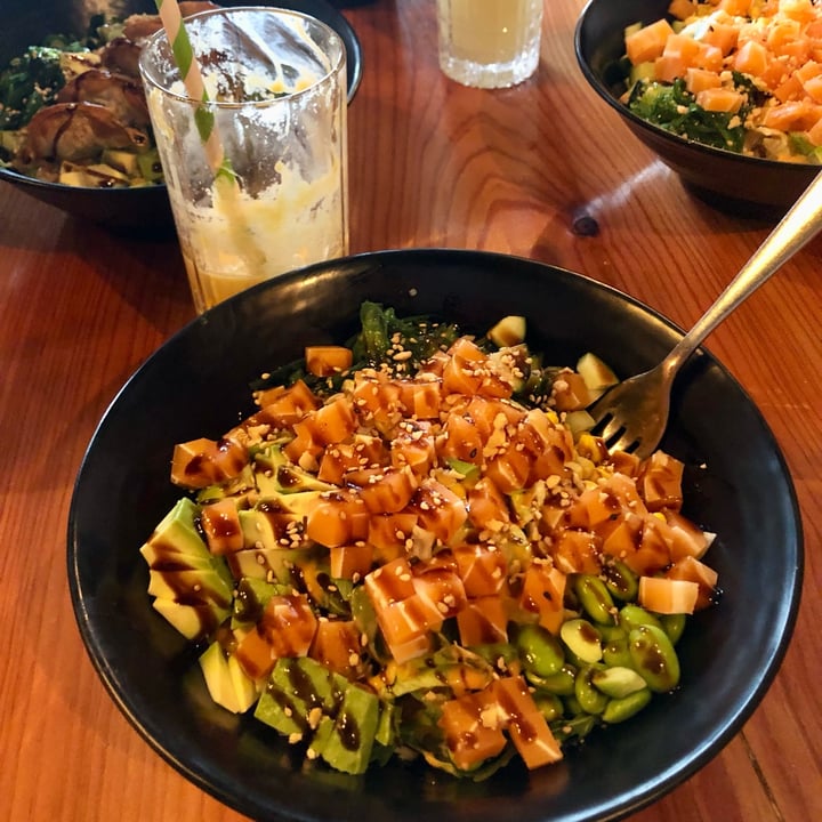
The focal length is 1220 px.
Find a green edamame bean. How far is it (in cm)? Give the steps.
Location: (654, 658)
Opposite edges: (639, 626), (669, 690)
Size in pixels = √((669 - 639)² + (690 - 626)²) = 71 px
Actual size ≈ 2.0 cm
Depth = focal length · actual size / size in pixels = 1220 · 2.0 / 71 = 34.4 cm
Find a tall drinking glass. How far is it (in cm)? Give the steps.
Location: (255, 145)
Opposite edges: (252, 8), (252, 282)
Size in pixels = 282 - 8 = 274 px
Actual size ≈ 10.0 cm
Depth = focal length · actual size / size in pixels = 1220 · 10.0 / 274 = 44.5 cm
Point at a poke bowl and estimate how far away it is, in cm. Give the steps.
Location: (416, 787)
Opposite edges: (73, 524), (798, 570)
Size in pixels = √((798 - 73)² + (570 - 524)²) = 726 px
Actual size ≈ 21.3 cm
Depth = focal length · actual size / size in pixels = 1220 · 21.3 / 726 = 35.8 cm
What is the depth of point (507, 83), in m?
0.619
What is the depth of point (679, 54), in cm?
54.4
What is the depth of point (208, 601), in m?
0.360
